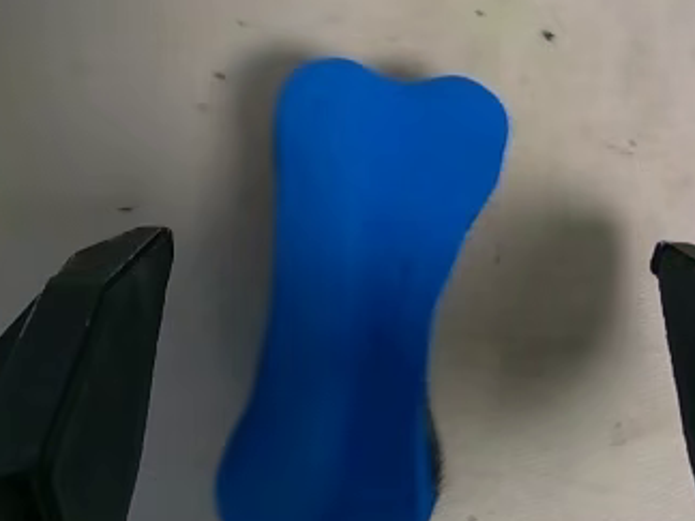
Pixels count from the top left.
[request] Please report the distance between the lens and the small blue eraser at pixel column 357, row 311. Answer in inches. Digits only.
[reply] 5.0
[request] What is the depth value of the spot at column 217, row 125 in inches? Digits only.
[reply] 5.3
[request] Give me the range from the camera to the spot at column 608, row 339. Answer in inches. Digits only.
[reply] 5.4
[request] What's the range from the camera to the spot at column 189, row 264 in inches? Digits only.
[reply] 5.3
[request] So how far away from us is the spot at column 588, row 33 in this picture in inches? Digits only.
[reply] 5.1
